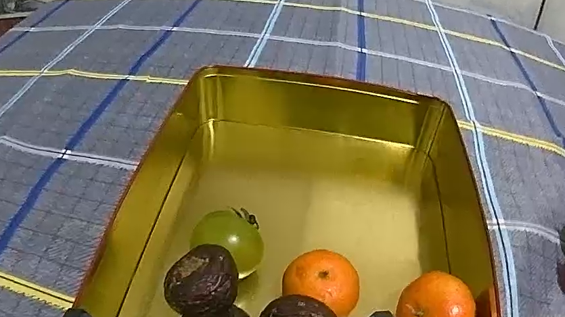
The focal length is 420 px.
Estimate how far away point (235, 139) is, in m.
0.294
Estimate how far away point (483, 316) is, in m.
0.158
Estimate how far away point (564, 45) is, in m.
0.458
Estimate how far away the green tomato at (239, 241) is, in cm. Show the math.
Physical span ≈ 3.5 cm
Edges: (202, 217), (262, 256)
Span in pixels = √((262 - 202)² + (256 - 217)²) = 72 px
Depth = focal length × physical span / span in pixels = 420 × 3.5 / 72 = 20.4 cm
